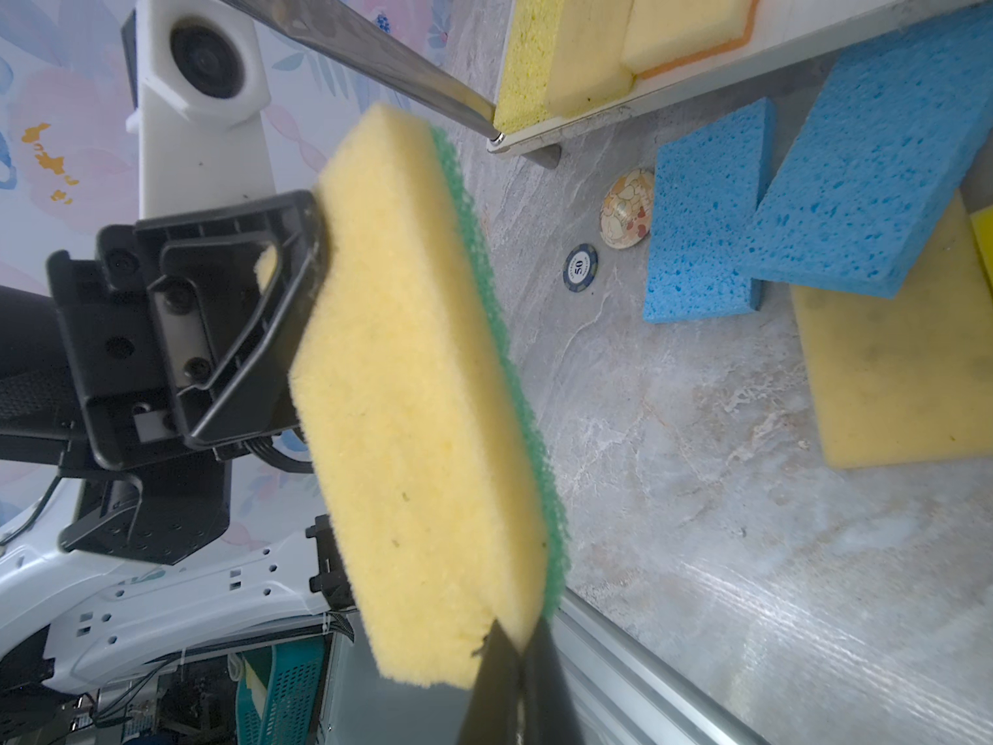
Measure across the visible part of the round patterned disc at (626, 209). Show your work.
Actual size ~ 5.7 cm
Opposite edges: (623, 248), (629, 172)
Apparent size = sqrt((629 - 623)**2 + (248 - 172)**2) = 76 px
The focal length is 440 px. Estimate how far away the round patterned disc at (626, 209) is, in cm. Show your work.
Distance = focal length * actual size / apparent size = 440 * 5.7 / 76 = 33.0 cm
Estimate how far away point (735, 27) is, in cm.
20.9
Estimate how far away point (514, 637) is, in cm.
8.3
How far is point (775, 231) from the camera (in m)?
0.23
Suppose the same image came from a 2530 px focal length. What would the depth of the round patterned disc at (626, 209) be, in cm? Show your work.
Distance = focal length * actual size / apparent size = 2530 * 5.7 / 76 = 189.8 cm
